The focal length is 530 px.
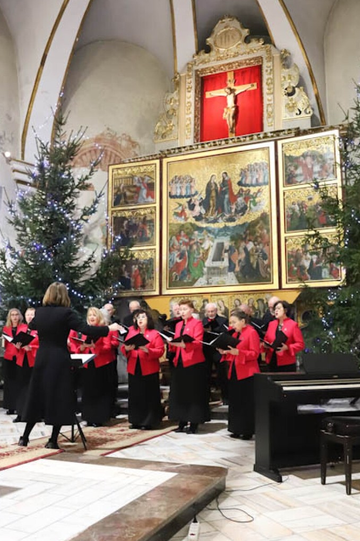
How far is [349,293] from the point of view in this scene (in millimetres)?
9655

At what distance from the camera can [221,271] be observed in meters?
13.5

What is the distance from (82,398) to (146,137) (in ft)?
35.2

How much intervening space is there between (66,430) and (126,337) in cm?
158

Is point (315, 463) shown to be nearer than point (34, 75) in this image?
Yes

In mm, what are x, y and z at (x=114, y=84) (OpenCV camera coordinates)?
(-2032, -5798, 16805)

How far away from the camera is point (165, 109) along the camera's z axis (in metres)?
16.0

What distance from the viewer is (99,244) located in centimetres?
1560

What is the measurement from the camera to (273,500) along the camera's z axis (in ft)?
13.3

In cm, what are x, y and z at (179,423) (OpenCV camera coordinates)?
(-1, 227, 773)

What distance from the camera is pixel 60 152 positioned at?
13.1 metres

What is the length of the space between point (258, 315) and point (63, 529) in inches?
400

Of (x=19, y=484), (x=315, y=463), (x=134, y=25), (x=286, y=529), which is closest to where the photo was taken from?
(x=286, y=529)

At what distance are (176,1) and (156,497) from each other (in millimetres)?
15363

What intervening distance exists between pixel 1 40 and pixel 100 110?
324cm

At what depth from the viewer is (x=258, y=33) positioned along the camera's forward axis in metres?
16.4

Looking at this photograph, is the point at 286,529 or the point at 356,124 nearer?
the point at 286,529

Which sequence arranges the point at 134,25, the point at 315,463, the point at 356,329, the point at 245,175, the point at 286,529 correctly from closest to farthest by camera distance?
the point at 286,529 → the point at 315,463 → the point at 356,329 → the point at 245,175 → the point at 134,25

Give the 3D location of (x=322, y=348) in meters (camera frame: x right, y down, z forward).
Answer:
(2.65, 1.45, 9.73)

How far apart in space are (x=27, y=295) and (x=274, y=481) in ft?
27.5

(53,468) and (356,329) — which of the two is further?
(356,329)

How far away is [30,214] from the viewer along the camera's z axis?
12405 millimetres

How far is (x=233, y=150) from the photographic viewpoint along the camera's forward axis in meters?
13.9
